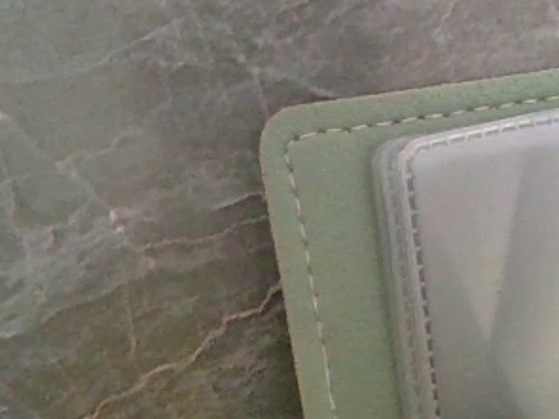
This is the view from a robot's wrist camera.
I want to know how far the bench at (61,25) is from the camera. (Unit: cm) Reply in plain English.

8.7 centimetres, roughly.

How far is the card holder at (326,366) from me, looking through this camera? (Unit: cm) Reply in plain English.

Its depth is about 9.0 centimetres.

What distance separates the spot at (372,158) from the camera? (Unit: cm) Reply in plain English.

That's 8.6 centimetres.

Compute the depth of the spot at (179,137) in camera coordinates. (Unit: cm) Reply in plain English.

It's about 8.9 centimetres away.

